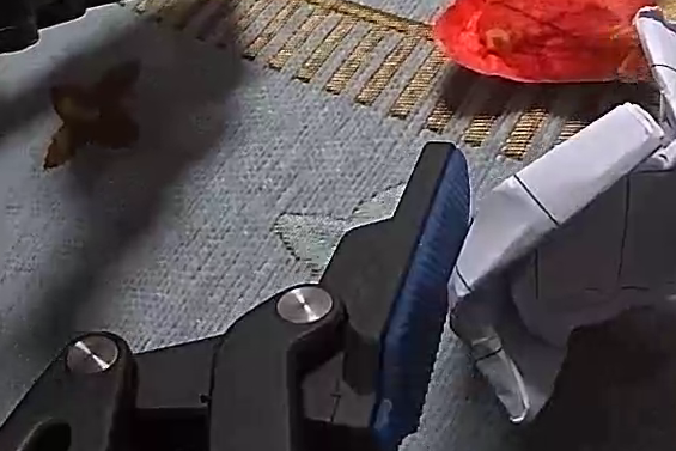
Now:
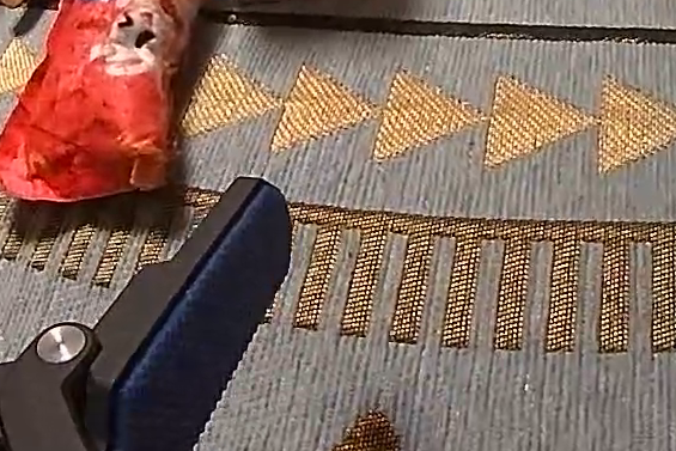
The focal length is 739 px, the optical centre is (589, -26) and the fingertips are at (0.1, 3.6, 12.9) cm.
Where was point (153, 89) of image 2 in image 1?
out of view
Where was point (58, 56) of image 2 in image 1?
out of view
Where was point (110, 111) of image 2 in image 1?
[608, 0]
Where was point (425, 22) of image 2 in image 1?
out of view
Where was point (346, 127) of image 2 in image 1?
out of view
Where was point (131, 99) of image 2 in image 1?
out of view
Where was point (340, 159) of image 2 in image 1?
out of view
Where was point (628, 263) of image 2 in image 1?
out of view
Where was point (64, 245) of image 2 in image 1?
[508, 125]
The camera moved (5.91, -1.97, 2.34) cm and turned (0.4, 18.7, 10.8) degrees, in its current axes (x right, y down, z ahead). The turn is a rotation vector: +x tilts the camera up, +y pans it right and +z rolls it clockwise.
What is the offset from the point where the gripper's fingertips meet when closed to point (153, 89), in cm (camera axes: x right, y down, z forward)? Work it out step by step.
Match in image 1: out of view, so can't triangulate
Depth by eye ~ 15.1 cm
Right of the camera ~ -10.3 cm
Down from the camera ~ 2.7 cm
Offset = (right, down, depth) - fingertips = (-10.3, 2.7, 15.1) - (0.1, 3.6, 12.9) = (-10.4, -0.9, 2.2) cm
Between the fingers? no
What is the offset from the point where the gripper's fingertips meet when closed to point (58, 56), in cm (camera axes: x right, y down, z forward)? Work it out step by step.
Match in image 1: out of view, so can't triangulate
Depth by eye ~ 15.1 cm
Right of the camera ~ -13.5 cm
Down from the camera ~ 2.1 cm
Offset = (right, down, depth) - fingertips = (-13.5, 2.1, 15.1) - (0.1, 3.6, 12.9) = (-13.6, -1.5, 2.2) cm
Between the fingers? no
